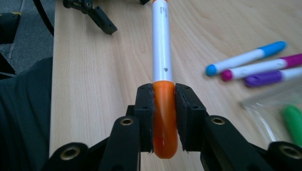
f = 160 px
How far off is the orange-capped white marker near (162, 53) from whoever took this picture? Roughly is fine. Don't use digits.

Twelve centimetres

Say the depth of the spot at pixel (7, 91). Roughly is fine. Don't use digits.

Twenty-five centimetres

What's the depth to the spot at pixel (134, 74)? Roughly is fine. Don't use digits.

Twenty-one centimetres

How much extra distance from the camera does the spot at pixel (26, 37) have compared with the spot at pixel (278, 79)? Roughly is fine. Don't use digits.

Eighty-nine centimetres

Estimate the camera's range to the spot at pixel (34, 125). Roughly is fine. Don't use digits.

Twenty-three centimetres

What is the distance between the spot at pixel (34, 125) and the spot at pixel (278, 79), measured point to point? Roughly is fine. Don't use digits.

Thirty-five centimetres

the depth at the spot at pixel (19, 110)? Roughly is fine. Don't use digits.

Twenty-four centimetres

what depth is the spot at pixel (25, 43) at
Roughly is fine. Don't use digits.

One hundred six centimetres

